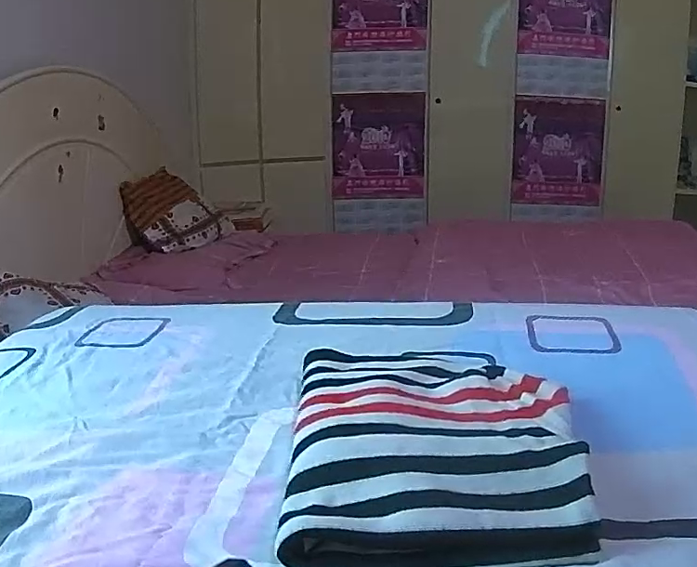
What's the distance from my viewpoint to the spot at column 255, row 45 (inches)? 107.1 inches
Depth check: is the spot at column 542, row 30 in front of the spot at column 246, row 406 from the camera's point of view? Nope
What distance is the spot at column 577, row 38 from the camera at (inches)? 101.4 inches
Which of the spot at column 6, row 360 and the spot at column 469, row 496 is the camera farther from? The spot at column 6, row 360
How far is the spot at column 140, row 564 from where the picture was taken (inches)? 16.8 inches
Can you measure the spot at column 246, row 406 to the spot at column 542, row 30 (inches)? 94.7 inches
